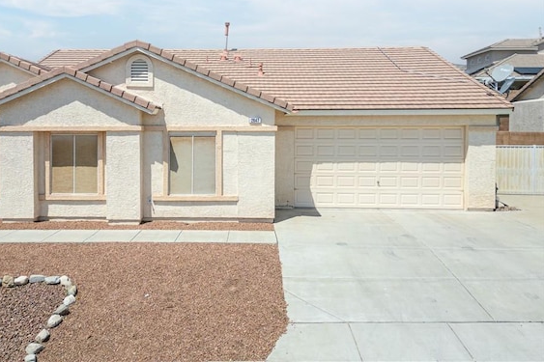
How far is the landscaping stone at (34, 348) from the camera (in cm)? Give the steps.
Edges: (25, 348), (43, 348)
Real size ≈ 21.1 cm
Size in pixels = 43 - 25 = 18 px
Focal length ≈ 440 px
Depth = focal length * real size / size in pixels = 440 * 21.1 / 18 = 515.8 cm
